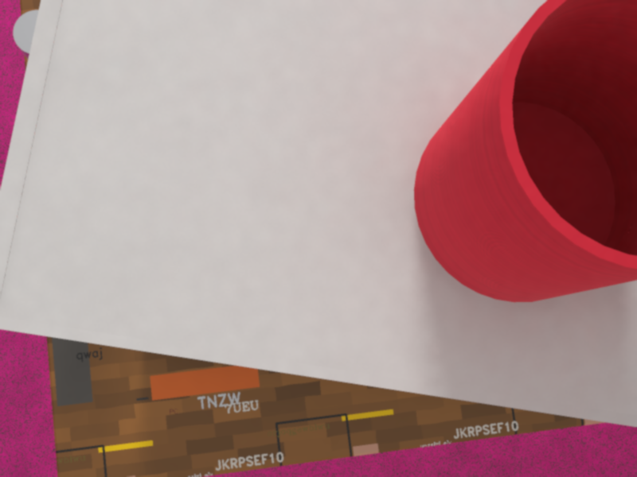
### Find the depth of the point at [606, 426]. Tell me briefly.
Estimated at 59 inches.

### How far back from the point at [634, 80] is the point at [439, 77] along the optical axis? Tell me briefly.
2 inches.

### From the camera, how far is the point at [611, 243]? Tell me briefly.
The camera is 12 inches from the point at [611, 243].

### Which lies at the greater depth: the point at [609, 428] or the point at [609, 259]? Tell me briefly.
I'd go with the point at [609, 428].

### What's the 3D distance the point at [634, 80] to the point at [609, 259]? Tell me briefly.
The distance is about 3 inches.

